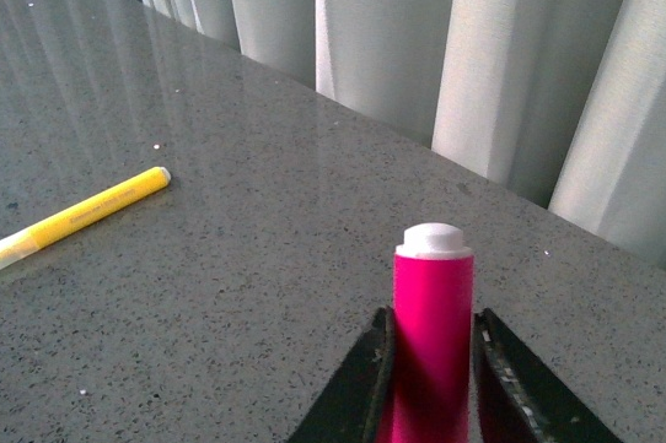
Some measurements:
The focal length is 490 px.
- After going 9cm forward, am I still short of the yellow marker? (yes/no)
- yes
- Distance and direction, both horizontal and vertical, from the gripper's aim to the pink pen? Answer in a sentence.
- Move the gripper 0.1cm right and 1.7cm up.
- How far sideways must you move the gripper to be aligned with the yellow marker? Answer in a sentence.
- My estimate is 23.1cm left.
